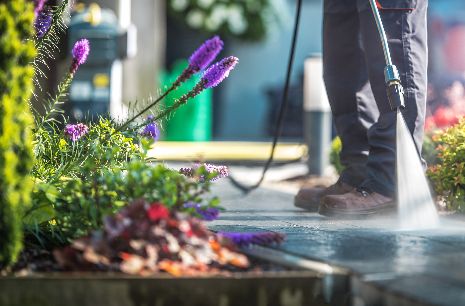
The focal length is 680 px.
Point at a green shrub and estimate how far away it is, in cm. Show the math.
Pixel: (103, 199)
Edges: (23, 220), (213, 174)
Size in the image = √((213 − 23)² + (220 − 174)²) = 195 px
Physical size ≈ 47.0 cm
Distance from the camera = focal length × physical size / size in the image = 680 × 47.0 / 195 = 163.9 cm
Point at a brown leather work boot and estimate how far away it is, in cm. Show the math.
Pixel: (357, 205)
Edges: (318, 207), (396, 203)
Size in the image = √((396 − 318)² + (207 − 203)²) = 78 px
Physical size ≈ 25.8 cm
Distance from the camera = focal length × physical size / size in the image = 680 × 25.8 / 78 = 224.9 cm
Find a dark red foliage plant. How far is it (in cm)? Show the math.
Pixel: (149, 244)
Edges: (55, 250), (246, 257)
Size in the image = √((246 − 55)² + (257 − 250)²) = 191 px
Physical size ≈ 41.6 cm
Distance from the camera = focal length × physical size / size in the image = 680 × 41.6 / 191 = 148.1 cm
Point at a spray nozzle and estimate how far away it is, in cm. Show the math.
Pixel: (394, 88)
Edges: (389, 65), (398, 109)
Size in the image = √((398 − 389)² + (109 − 65)²) = 45 px
Physical size ≈ 13.7 cm
Distance from the camera = focal length × physical size / size in the image = 680 × 13.7 / 45 = 207.0 cm
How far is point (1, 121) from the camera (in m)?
1.44
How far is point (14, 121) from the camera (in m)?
1.48
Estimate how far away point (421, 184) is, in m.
2.16
